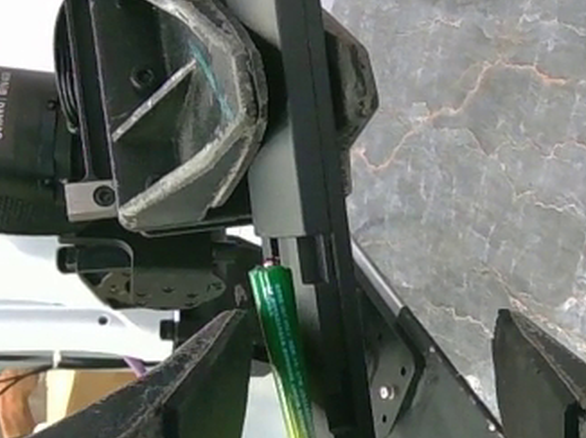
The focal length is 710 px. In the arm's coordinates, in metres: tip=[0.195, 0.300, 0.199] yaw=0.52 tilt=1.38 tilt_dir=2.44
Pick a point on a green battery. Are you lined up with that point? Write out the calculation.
Green battery: at (272, 282)
Going straight down, the gripper lands at: (369, 323)
Gap right in the picture ≈ -0.002 m
Gap up in the picture ≈ 0.007 m
Picture right, in the arm's axes = (cos(yaw), sin(yaw)) = (cos(0.52), sin(0.52)) = (0.868, 0.497)
Picture up, in the arm's axes = (-sin(yaw), cos(yaw)) = (-0.497, 0.868)
Move = gap right × picture right + gap up × picture up = -0.002 × (0.868, 0.497) + 0.007 × (-0.497, 0.868) = (-0.005, 0.005) m
Target = tip + move = (0.195, 0.300) + (-0.005, 0.005) = (0.190, 0.305) m
Distance to move = √((-0.005)² + 0.005²) = 0.007 m
Lined up (within 0.02 m)? 0.007 < 0.02, so yes
